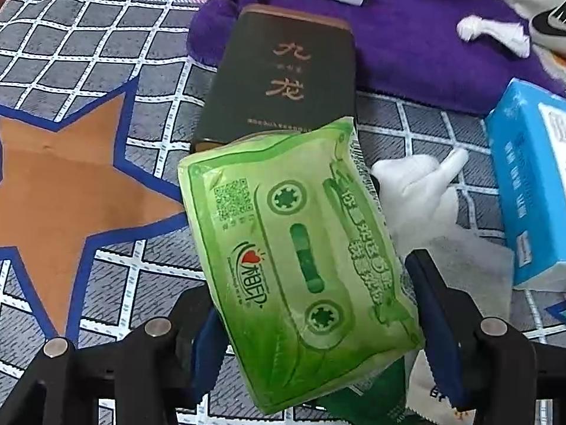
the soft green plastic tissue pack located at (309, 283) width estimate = 1.9 inches
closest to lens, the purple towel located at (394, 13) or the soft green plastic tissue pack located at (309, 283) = The soft green plastic tissue pack
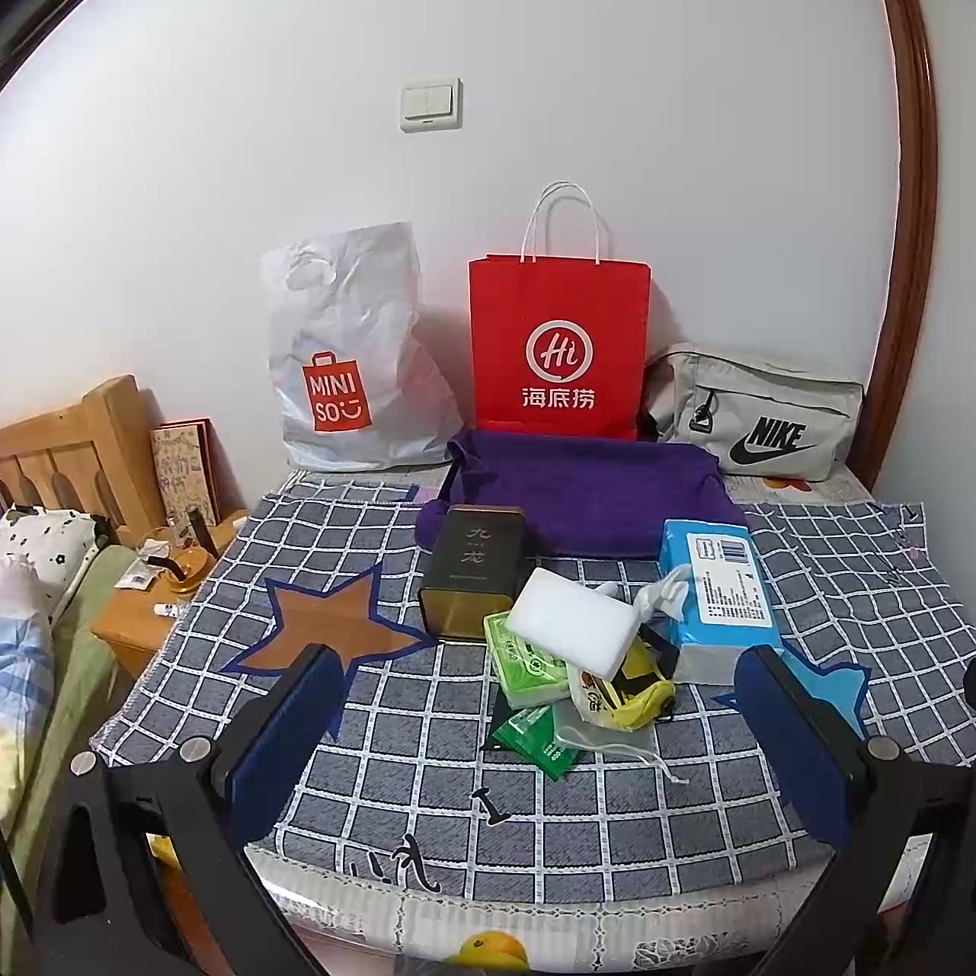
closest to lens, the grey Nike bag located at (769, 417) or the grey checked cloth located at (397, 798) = The grey checked cloth
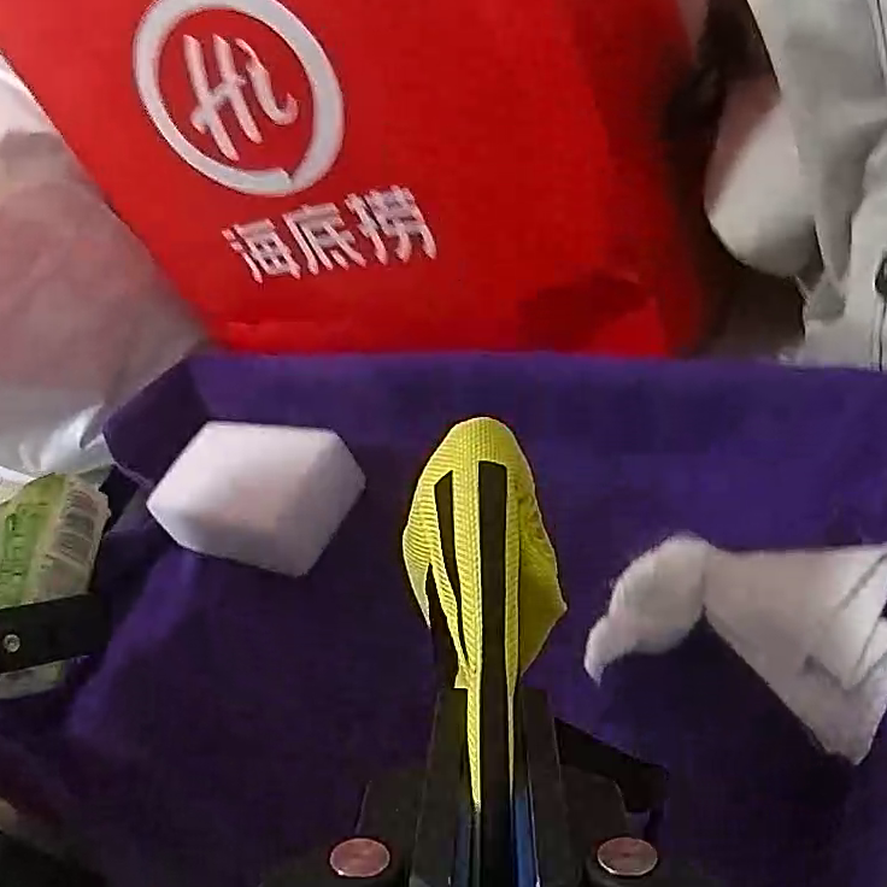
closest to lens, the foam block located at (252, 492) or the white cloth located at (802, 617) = The white cloth
